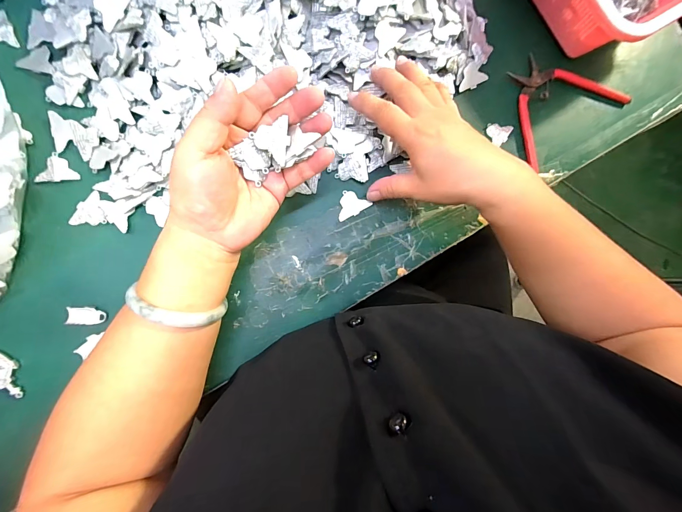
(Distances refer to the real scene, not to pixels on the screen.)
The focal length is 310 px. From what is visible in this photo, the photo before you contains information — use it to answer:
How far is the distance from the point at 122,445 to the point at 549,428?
0.831 ft

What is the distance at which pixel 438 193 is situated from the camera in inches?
10.40

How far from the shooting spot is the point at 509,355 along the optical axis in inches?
7.33

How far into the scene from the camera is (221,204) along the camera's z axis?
0.21m

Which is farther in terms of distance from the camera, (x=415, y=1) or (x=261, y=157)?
(x=415, y=1)

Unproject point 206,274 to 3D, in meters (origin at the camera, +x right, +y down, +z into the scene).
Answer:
(-0.095, 0.013, 0.221)

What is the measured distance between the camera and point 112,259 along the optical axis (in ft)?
0.94

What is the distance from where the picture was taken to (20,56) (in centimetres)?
28.8

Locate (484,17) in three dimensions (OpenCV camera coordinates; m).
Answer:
(0.161, -0.268, 0.349)

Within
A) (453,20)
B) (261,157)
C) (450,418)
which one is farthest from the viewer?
(453,20)

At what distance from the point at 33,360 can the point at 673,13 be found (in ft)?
2.14

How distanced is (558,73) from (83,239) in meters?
0.52

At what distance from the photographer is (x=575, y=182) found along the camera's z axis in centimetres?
122.6

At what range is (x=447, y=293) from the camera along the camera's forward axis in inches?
21.83

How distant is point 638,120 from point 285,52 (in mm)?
412

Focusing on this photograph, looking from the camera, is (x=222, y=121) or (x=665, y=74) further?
(x=665, y=74)

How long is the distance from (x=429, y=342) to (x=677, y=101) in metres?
0.45

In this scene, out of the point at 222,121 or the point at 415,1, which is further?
the point at 415,1

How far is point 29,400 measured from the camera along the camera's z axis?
0.876 feet

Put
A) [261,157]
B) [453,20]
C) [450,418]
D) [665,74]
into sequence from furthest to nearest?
[665,74] → [453,20] → [261,157] → [450,418]

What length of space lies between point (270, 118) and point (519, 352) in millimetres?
229

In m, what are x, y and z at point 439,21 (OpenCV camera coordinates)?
(0.098, -0.232, 0.309)

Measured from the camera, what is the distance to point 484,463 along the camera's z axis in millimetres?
140
